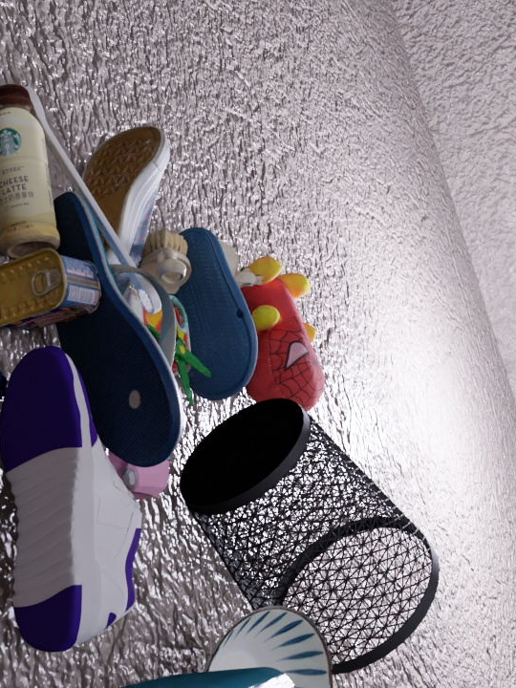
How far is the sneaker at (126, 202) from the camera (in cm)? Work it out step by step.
Edges: (161, 129), (126, 252)
Real size across the view ≈ 14.1 cm
Size in the image = √((161 - 126)² + (252 - 129)²) = 128 px
Focal length ≈ 880 px
Depth = focal length · real size / size in the image = 880 · 14.1 / 128 = 96.9 cm
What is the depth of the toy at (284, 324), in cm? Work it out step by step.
Edges: (270, 255), (283, 399)
Real size across the view ≈ 19.5 cm
Size in the image = √((283 - 270)² + (399 - 255)²) = 145 px
Depth = focal length · real size / size in the image = 880 · 19.5 / 145 = 118.3 cm
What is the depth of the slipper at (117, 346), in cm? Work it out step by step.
Edges: (54, 200), (164, 459)
Real size across the view ≈ 26.0 cm
Size in the image = √((164 - 54)² + (459 - 200)²) = 281 px
Depth = focal length · real size / size in the image = 880 · 26.0 / 281 = 81.4 cm
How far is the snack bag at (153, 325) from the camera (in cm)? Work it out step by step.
Edges: (131, 282), (188, 370)
Real size across the view ≈ 11.7 cm
Size in the image = √((188 - 131)² + (370 - 282)²) = 105 px
Depth = focal length · real size / size in the image = 880 · 11.7 / 105 = 98.1 cm
